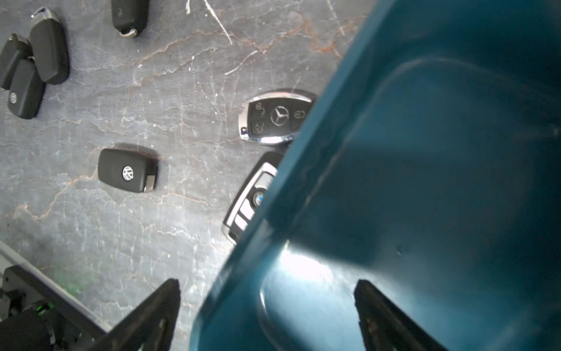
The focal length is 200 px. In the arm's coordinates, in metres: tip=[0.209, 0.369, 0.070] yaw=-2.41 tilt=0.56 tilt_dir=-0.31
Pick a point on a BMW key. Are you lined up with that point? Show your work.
BMW key: pixel (251, 197)
Spot straight below the gripper: (293, 248)
Offset right in the picture ≈ -0.029 m
Offset up in the picture ≈ 0.037 m
Picture right, in the arm's axes = (cos(yaw), sin(yaw)) = (cos(-2.41), sin(-2.41)) = (-0.744, -0.668)
Picture up, in the arm's axes = (-sin(yaw), cos(yaw)) = (0.668, -0.744)
Move = offset right × picture right + offset up × picture up = -0.029 × (-0.744, -0.668) + 0.037 × (0.668, -0.744) = (0.046, -0.008) m
New position = tip + move = (0.209, 0.369) + (0.046, -0.008) = (0.255, 0.361) m
Distance to move = √(0.046² + (-0.008)²) = 0.047 m
Lined up (within 0.02 m)? 0.047 ≥ 0.02, so no
